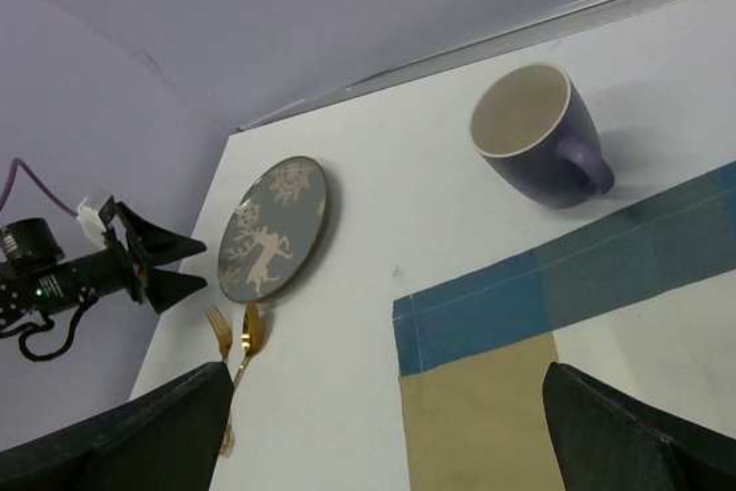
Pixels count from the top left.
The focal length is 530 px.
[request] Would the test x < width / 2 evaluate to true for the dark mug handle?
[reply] no
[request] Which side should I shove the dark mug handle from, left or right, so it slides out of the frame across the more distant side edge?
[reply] right
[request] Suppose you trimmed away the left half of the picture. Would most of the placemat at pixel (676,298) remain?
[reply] yes
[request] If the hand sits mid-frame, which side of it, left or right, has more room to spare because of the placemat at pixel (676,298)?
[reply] left
